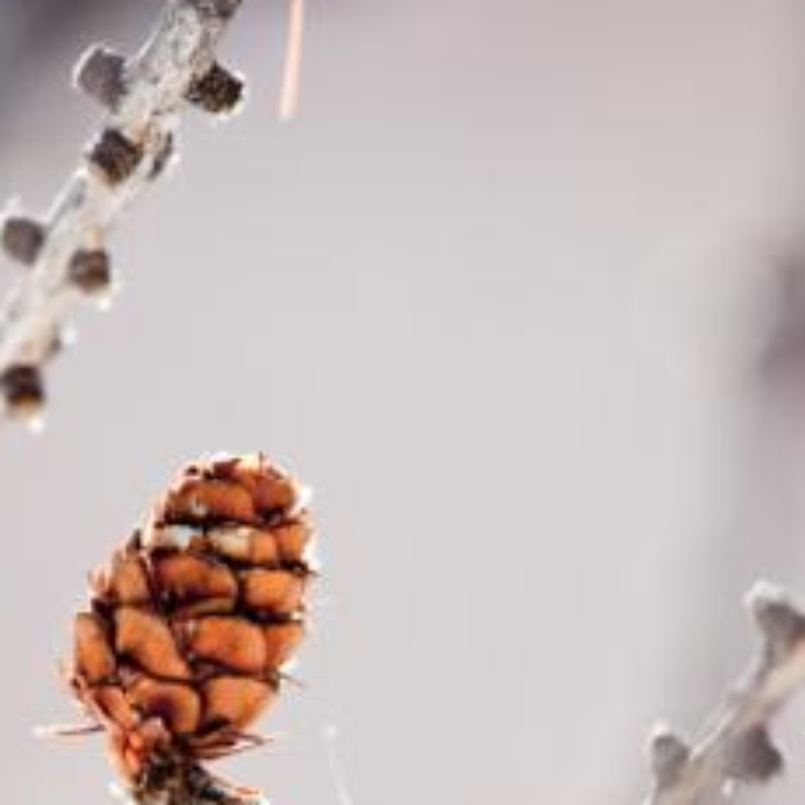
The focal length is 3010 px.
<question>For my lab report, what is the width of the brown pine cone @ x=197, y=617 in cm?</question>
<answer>1.8</answer>
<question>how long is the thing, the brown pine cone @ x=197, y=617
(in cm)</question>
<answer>2.9</answer>
